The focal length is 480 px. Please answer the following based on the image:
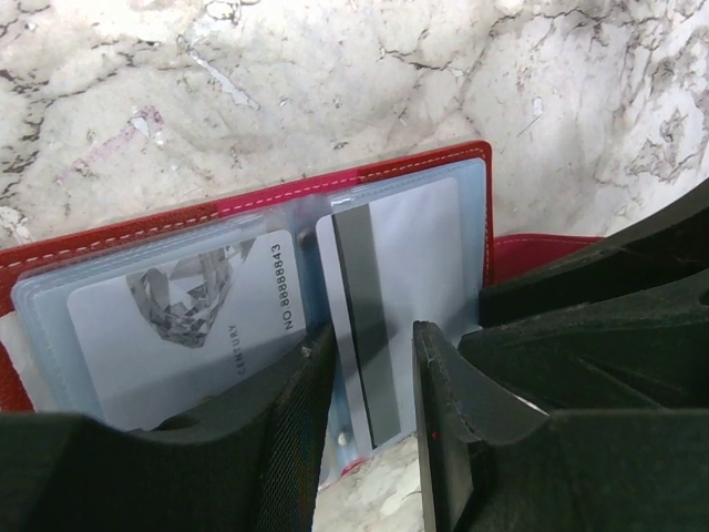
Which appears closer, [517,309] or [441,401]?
[441,401]

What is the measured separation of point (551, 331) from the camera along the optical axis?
135 mm

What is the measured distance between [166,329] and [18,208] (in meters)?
0.039

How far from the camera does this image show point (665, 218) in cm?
14.5

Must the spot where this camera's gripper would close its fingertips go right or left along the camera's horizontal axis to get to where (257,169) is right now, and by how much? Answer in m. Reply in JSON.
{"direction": "left", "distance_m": 0.032}

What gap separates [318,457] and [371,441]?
0.050m

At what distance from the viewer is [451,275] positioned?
0.550 ft

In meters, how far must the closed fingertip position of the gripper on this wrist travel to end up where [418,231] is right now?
0.035

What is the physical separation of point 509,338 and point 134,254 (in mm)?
105

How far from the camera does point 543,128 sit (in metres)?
0.197

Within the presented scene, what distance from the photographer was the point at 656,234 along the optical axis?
0.143m

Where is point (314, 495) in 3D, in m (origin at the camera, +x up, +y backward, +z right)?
(-0.054, -0.113, -0.009)

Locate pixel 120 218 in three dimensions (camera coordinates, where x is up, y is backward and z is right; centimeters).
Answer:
(1.1, -11.6, -5.4)

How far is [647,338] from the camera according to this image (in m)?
0.121

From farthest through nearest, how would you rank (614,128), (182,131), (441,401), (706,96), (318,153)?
(706,96) > (614,128) > (318,153) > (182,131) > (441,401)

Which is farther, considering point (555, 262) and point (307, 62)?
point (555, 262)

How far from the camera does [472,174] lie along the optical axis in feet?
0.536

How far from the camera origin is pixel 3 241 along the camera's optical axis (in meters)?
0.105

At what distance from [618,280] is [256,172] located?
121mm

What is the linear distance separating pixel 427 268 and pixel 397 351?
0.030 metres

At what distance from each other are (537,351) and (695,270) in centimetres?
5.8

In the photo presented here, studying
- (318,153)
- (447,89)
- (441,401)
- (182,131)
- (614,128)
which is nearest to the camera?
(441,401)

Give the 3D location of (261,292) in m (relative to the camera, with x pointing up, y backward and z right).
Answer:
(-0.007, -0.129, -0.024)

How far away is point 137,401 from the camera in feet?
0.384

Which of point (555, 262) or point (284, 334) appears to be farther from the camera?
point (555, 262)

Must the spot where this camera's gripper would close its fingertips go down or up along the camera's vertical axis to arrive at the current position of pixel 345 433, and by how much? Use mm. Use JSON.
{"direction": "down", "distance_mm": 35}

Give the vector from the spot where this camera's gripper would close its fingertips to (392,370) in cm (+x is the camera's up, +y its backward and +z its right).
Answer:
(-1.5, -1.3, 0.7)
